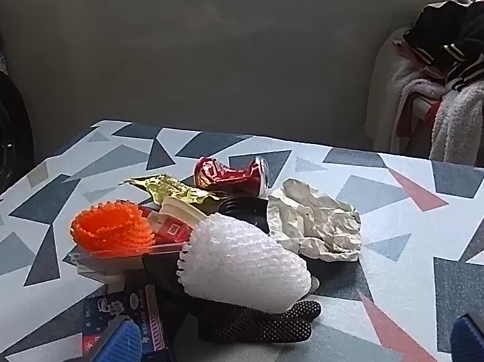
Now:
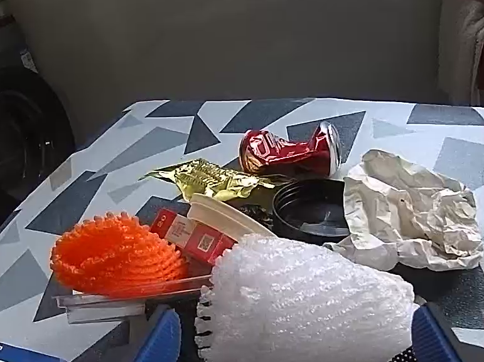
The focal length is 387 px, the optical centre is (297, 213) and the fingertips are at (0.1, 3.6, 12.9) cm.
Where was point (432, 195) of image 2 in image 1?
[329, 212]
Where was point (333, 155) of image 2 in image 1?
[263, 181]
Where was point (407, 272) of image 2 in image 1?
[305, 259]
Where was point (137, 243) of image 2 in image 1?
[136, 220]
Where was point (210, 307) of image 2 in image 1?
[187, 254]
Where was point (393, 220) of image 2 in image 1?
[299, 226]
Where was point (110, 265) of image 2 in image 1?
[117, 232]
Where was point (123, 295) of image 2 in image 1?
[123, 253]
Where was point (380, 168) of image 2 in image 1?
[294, 192]
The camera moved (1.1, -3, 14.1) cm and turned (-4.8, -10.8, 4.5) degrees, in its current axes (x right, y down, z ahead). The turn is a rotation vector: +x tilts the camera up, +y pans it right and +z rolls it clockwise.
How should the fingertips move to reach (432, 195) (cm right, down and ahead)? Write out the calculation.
Match in image 1: (329, 212)
Lens distortion: too large to triangulate
Estimated depth ≈ 29.8 cm
Right of the camera ≈ 10.9 cm
Down from the camera ≈ -1.5 cm
From the fingertips = (right, down, depth) - fingertips = (10.9, -1.5, 29.8) - (0.1, 3.6, 12.9) = (10.8, -5.1, 16.9) cm
Would closing now pinch that exact spot? no
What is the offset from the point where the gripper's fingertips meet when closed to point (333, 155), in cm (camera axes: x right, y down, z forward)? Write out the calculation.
Match in image 1: (263, 181)
Lens distortion: small
Corrected for the turn = (263, 181) rotated by (4.8, 10.8, -4.5) degrees = (332, 148)
Disparity in y = 148 - 155 = -7 px, too small to triangulate
Estimated depth ≈ 37.6 cm
Right of the camera = (x - centre x) · depth / focal length = (333 - 297) · 37.6 / 387 = 3.5 cm
Down from the camera = (y - centre y) · depth / focal length = (155 - 213) · 37.6 / 387 = -5.6 cm
From the fingertips = (right, down, depth) - fingertips = (3.5, -5.6, 37.6) - (0.1, 3.6, 12.9) = (3.4, -9.2, 24.7) cm
Would closing now pinch that exact spot? no
